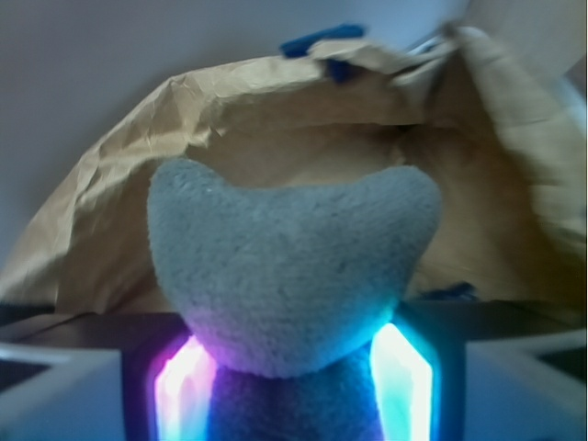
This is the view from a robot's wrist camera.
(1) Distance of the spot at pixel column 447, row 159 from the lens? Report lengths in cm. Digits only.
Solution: 17.8
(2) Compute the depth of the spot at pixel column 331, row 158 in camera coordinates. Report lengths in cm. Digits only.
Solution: 19.5
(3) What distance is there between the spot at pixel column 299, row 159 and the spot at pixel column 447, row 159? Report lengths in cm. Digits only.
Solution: 9.0
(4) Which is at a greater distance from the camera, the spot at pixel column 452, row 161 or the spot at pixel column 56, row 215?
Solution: spot at pixel column 452, row 161
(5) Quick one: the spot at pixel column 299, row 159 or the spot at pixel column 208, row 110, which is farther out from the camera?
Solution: spot at pixel column 299, row 159
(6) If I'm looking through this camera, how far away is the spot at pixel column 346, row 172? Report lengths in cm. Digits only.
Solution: 19.2
